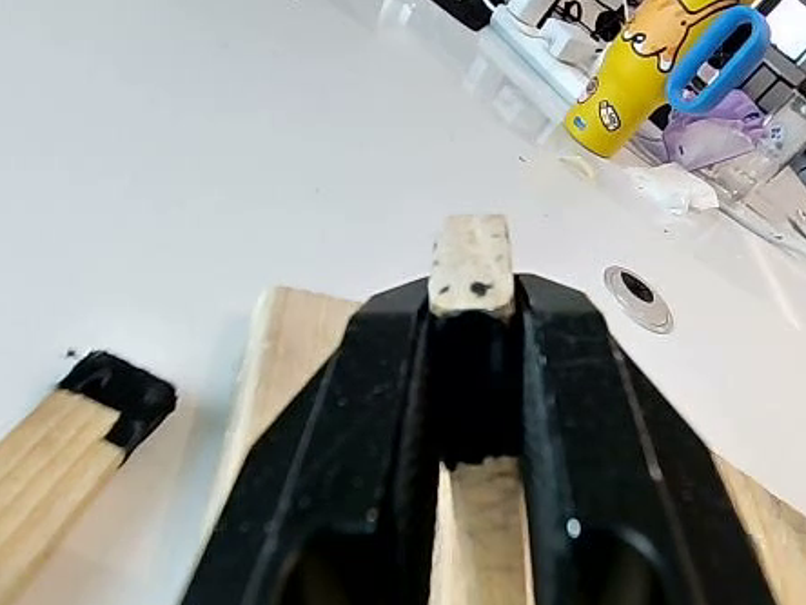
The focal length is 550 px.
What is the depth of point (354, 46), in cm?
42.0
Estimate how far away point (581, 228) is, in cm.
41.5
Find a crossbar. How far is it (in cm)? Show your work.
Pixel: (474, 264)
Edges: (432, 266), (512, 266)
Size in pixels = 512 - 432 = 80 px
True size ≈ 1.2 cm
Depth = focal length · true size / size in pixels = 550 · 1.2 / 80 = 8.2 cm
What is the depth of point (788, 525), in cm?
24.5
